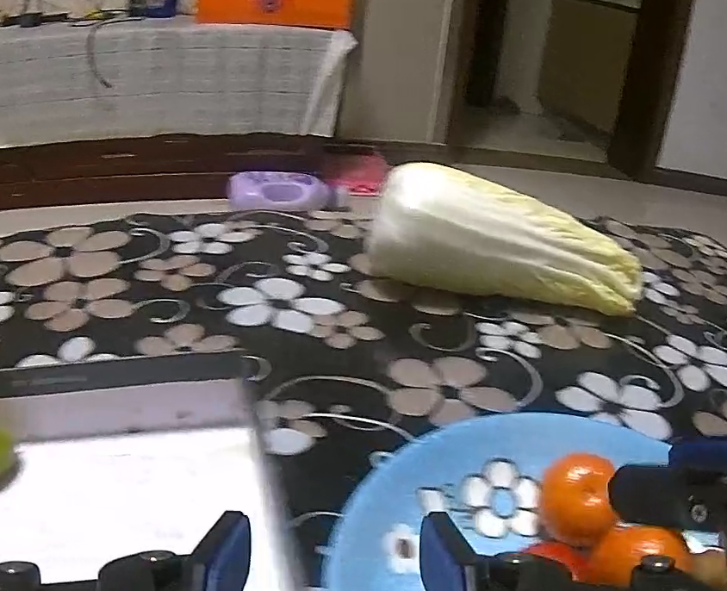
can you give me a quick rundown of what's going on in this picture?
it's an indoor view over a table with a dark floral cover, where a big pale cabbage is lying on its side. a blue plate with orange and red produce is at the lower right, and a white tray-like thing with a dark edge is at the lower left. behind the table there's a white cloth with an orange item on it, plus a doorway.
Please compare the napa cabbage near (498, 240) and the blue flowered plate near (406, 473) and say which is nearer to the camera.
the blue flowered plate
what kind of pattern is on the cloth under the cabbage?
it has white and tan flowers with curly vines on a black background.
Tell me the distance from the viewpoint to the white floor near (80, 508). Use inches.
9.7 in
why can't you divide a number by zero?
because no number times zero can give you back a nonzero number, and zero over zero has no single answer.
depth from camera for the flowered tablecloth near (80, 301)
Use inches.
15.9 in
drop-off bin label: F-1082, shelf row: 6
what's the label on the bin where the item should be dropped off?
F-1082
